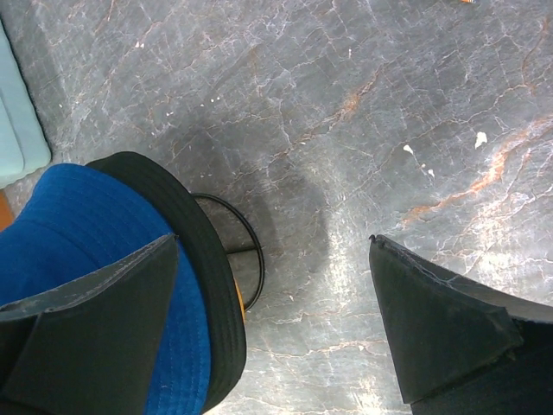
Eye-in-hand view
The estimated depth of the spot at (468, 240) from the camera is 25.0 centimeters.
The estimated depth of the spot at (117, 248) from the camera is 21.8 centimeters.
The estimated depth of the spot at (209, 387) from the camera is 25.1 centimeters.
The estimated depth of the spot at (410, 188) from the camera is 26.0 centimeters.
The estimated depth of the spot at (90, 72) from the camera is 39.3 centimeters.
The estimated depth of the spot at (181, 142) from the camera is 35.5 centimeters.
